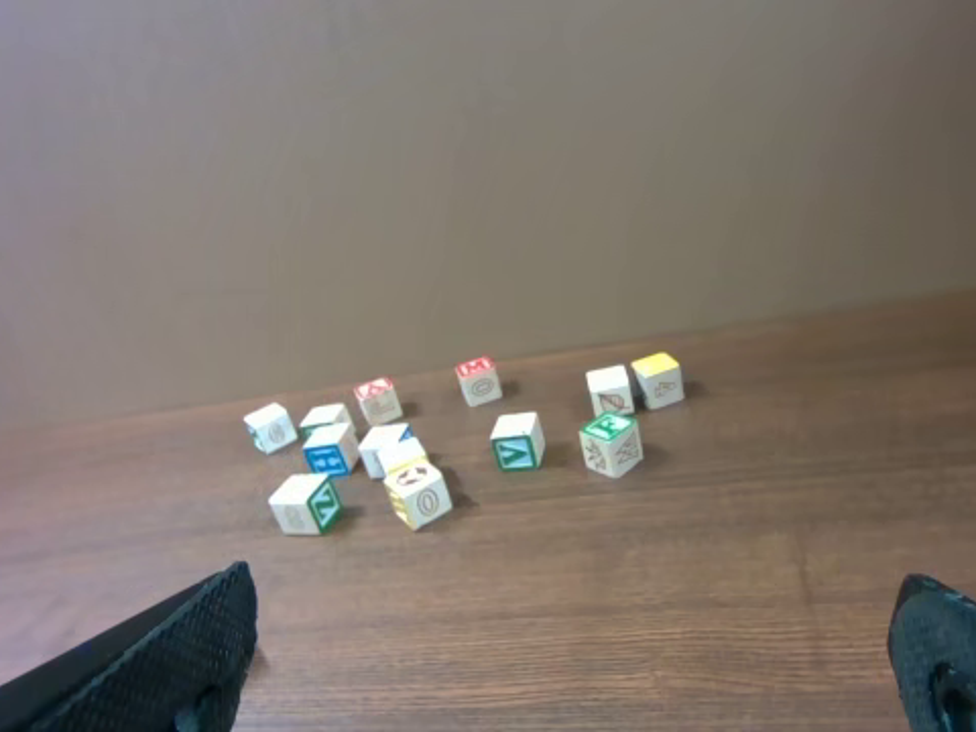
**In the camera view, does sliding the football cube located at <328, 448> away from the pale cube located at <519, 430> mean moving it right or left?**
Left.

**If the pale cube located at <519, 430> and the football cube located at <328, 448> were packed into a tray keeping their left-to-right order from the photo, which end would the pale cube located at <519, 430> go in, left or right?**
Right.

